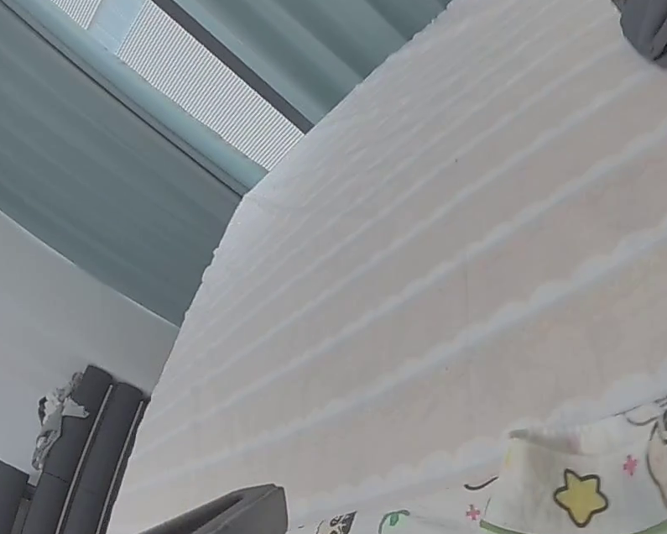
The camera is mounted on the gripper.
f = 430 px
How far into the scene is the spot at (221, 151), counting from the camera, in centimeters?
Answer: About 193.4 centimeters
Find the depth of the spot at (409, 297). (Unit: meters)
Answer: About 0.347 meters
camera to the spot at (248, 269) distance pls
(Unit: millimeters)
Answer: About 867 millimeters
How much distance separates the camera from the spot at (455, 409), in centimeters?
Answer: About 23.8 centimeters
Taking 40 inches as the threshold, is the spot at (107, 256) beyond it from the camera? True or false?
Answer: True
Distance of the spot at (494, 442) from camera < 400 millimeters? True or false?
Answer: True
